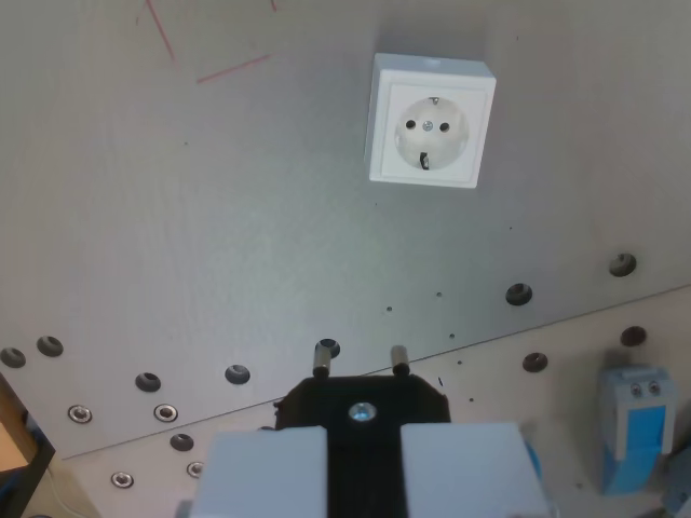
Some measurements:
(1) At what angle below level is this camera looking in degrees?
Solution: 63°
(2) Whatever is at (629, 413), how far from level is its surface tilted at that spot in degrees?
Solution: 5°
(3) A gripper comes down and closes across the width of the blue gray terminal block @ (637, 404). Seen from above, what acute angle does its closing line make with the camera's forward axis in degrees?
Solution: 83°
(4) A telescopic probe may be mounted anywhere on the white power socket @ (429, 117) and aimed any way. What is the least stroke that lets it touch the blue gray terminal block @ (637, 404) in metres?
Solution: 0.19 m
